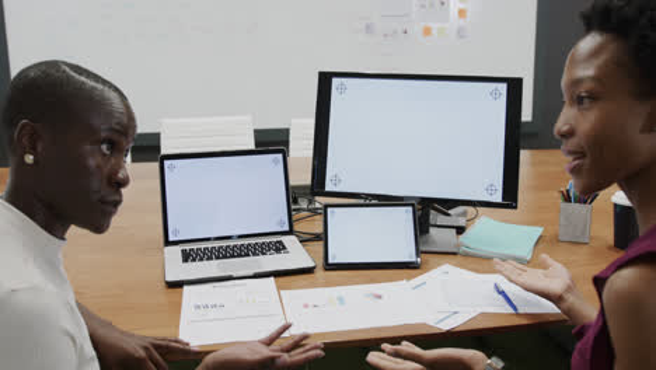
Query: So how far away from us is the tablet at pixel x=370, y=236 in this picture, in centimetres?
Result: 224cm
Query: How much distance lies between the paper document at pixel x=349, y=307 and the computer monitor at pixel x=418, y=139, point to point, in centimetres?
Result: 54cm
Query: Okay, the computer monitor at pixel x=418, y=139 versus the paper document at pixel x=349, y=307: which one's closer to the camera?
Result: the paper document
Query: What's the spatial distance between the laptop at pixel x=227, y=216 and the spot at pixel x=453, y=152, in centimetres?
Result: 61cm
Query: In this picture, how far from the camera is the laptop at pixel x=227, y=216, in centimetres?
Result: 230cm
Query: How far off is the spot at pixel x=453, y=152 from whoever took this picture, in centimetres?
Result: 232cm
